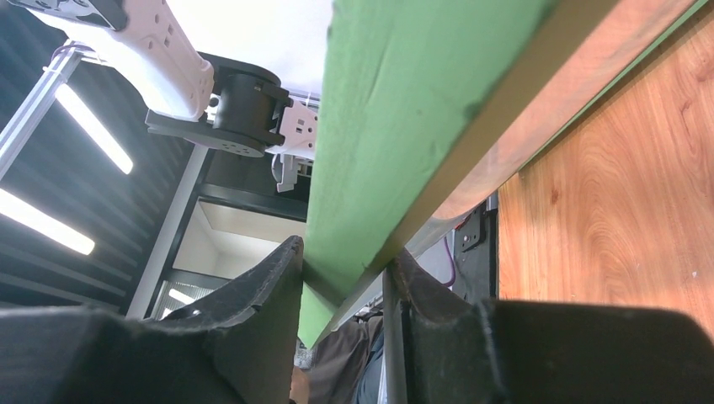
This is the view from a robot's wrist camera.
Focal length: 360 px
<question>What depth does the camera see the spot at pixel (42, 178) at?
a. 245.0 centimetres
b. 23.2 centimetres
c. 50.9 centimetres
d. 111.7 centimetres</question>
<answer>a</answer>
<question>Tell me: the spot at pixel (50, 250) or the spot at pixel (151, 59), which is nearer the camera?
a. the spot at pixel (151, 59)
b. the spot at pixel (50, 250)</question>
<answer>a</answer>
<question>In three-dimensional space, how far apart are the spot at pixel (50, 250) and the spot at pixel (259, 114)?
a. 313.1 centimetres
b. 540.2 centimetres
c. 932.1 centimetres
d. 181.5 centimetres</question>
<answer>a</answer>
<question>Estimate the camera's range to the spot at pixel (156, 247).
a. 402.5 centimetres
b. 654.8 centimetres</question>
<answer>a</answer>
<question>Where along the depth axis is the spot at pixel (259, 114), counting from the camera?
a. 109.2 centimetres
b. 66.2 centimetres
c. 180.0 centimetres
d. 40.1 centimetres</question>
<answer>d</answer>
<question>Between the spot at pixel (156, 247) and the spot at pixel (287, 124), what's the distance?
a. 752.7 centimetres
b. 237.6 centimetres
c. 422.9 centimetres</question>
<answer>c</answer>
